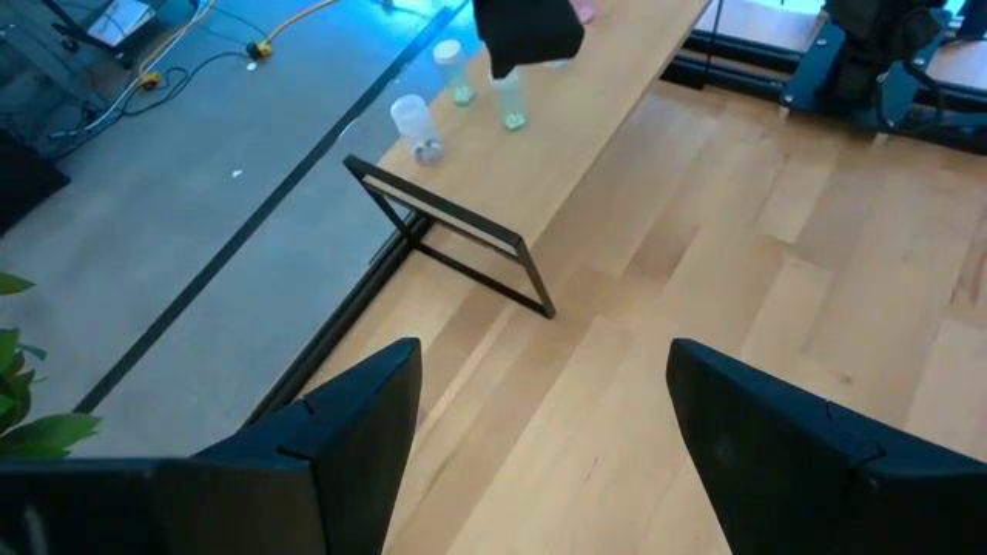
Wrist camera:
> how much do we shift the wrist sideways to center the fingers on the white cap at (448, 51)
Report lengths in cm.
5.9 centimetres left
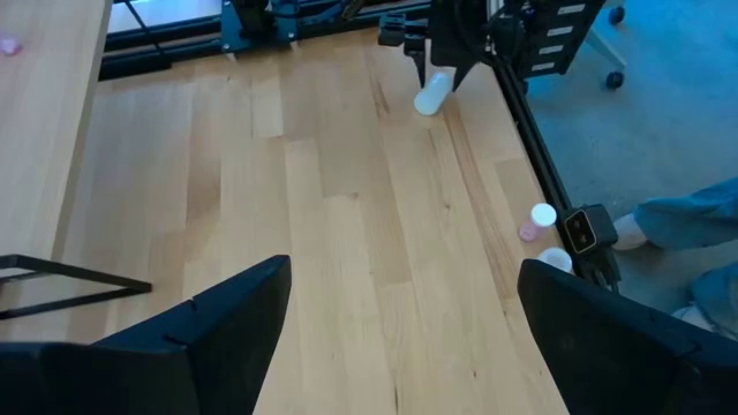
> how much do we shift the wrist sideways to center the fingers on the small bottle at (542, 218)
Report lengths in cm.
17.3 centimetres right
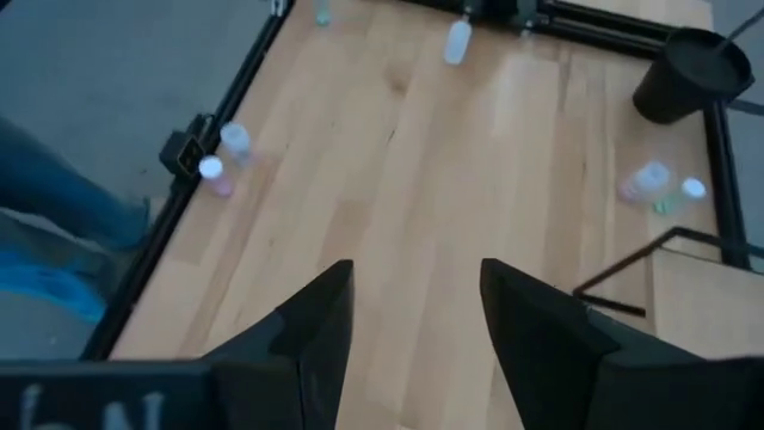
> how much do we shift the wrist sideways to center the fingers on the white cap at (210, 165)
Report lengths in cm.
21.5 centimetres left
